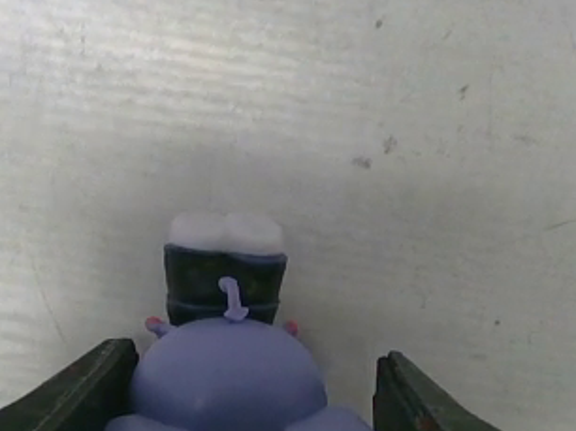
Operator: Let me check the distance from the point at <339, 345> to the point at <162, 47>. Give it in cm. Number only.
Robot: 7.4
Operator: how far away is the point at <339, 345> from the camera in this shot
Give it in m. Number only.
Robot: 0.164
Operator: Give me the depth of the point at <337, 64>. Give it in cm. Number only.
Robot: 15.9
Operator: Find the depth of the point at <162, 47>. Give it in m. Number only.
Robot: 0.154
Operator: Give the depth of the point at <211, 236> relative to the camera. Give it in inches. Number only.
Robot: 5.3
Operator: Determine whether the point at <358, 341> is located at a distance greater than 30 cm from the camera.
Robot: No
